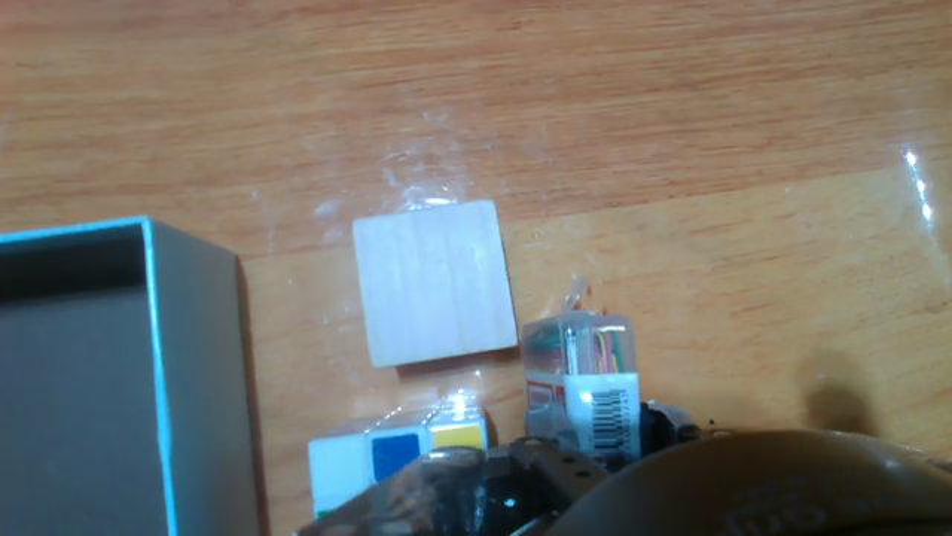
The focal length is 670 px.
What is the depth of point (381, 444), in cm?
20.9
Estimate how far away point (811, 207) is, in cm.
27.6
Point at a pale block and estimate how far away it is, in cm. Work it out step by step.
Location: (432, 259)
Edge pixels: (423, 211), (445, 356)
Span in the image = √((445 − 423)² + (356 − 211)²) = 147 px
Physical span ≈ 4.8 cm
Distance = focal length × physical span ÷ span in the image = 670 × 4.8 ÷ 147 = 21.9 cm
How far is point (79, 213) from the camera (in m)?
0.272
